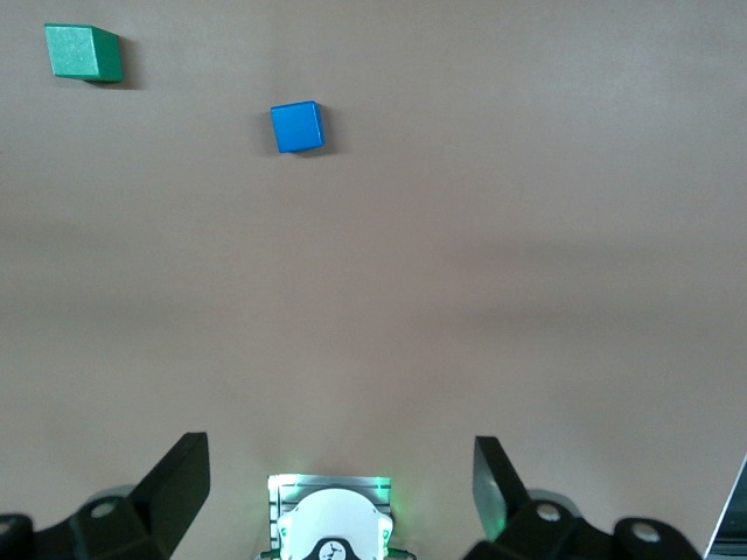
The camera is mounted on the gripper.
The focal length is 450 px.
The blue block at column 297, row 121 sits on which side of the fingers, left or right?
Left, I think.

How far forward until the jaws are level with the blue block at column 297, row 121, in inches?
Approximately 14.1 inches.

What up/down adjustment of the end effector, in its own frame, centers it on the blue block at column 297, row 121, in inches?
Go 7.7 inches up.

